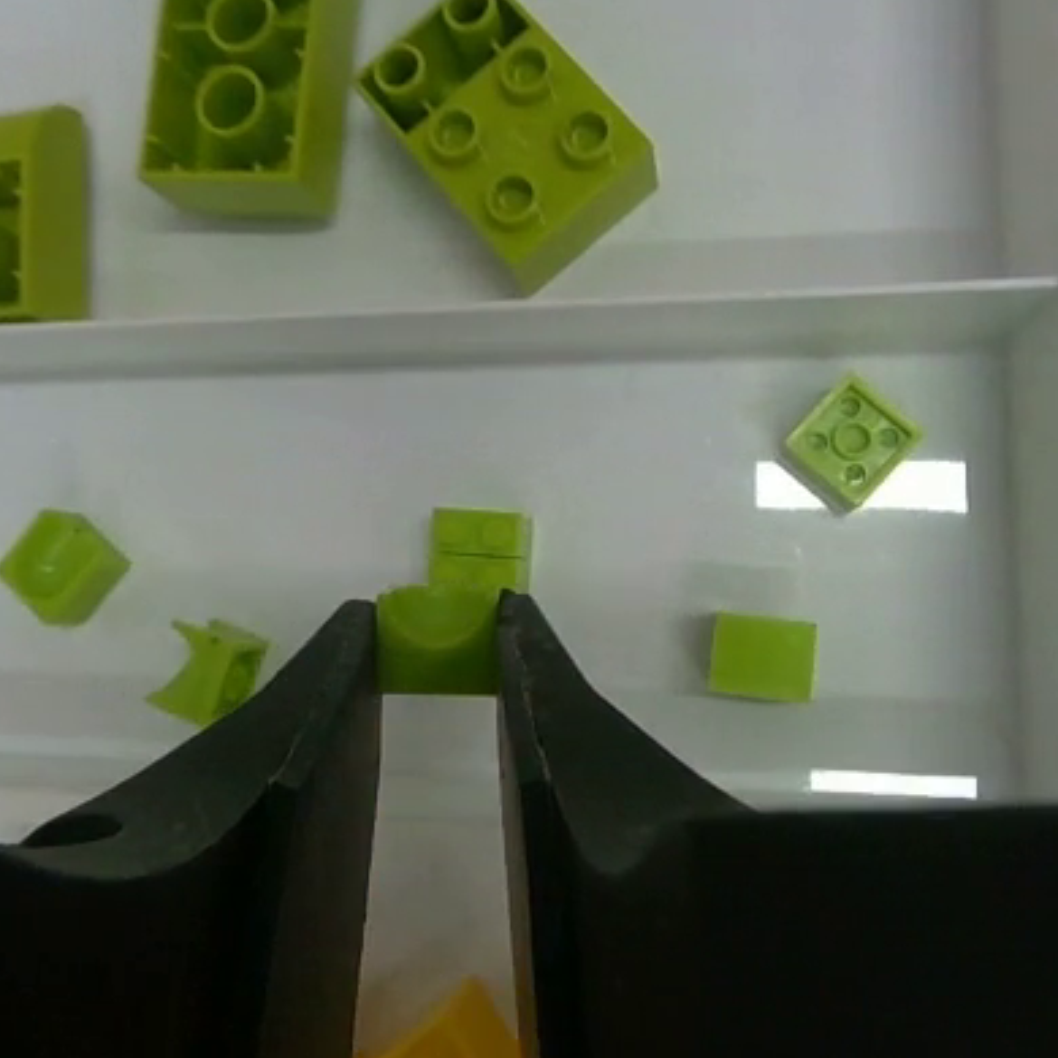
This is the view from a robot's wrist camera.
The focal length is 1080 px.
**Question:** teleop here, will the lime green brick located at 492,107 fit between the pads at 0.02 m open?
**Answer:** no

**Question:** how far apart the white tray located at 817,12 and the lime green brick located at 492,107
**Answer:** ~0.065 m

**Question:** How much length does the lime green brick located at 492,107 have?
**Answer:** ~0.049 m

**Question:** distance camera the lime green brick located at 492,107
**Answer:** ~0.184 m

